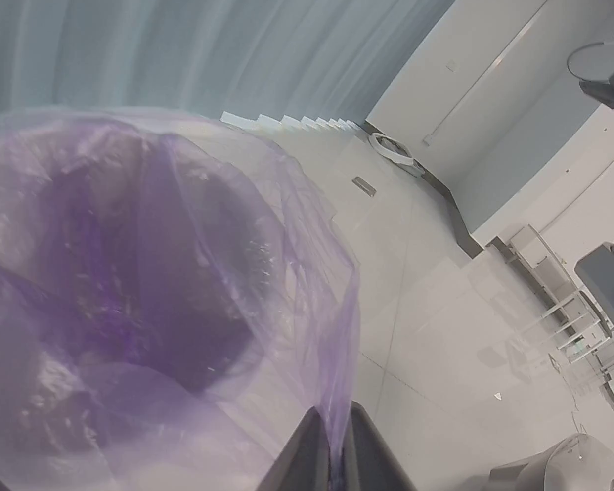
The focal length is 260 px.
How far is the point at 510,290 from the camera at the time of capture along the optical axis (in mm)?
1352

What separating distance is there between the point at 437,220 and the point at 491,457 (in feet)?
4.077

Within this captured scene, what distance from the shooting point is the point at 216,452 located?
0.205 meters

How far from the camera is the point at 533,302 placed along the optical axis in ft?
4.969

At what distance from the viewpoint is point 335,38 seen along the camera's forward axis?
0.895 m

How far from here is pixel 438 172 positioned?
2.126 m

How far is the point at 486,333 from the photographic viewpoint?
78.5 centimetres

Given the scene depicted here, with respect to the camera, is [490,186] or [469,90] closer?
[490,186]

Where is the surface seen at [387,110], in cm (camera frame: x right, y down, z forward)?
(66.5, -117.1, 202.3)

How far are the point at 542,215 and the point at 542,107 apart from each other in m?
0.908

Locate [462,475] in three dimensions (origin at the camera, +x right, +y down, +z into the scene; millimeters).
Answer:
(310, 460, 337)

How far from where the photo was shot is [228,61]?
61.6cm

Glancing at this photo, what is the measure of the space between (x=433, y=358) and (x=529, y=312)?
55.04 inches

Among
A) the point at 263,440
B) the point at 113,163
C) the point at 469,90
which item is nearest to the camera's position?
the point at 113,163

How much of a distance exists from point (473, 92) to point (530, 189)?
4.000 feet

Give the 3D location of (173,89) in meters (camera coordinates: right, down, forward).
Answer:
(-0.305, -0.357, 0.510)

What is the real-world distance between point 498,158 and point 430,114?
684 millimetres

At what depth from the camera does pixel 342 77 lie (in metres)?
1.211

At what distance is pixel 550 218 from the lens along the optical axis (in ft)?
5.499

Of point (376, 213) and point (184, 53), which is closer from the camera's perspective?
point (184, 53)

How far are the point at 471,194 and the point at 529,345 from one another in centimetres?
111.0

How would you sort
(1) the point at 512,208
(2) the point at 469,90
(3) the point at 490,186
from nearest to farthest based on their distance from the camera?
1. (1) the point at 512,208
2. (3) the point at 490,186
3. (2) the point at 469,90

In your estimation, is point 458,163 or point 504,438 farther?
point 458,163
